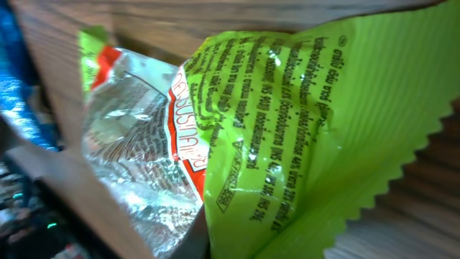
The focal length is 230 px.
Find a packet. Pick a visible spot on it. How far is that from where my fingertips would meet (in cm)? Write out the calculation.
Where the fingertips would meet: pixel (227, 214), depth ≈ 9.5 cm
Packet: pixel (320, 101), depth ≈ 6.3 cm
Forward = object depth − fingertip depth = 6.3 − 9.5 = -3.2 cm
Right of the fingertips ≈ 2.5 cm
Down from the fingertips ≈ -4.2 cm
Distance = √(forward² + right² + down²) = √((-3.2)² + 2.5² + (-4.2)²) = 5.8 cm
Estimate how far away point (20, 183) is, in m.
0.497
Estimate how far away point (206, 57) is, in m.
0.080
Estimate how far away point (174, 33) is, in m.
0.101
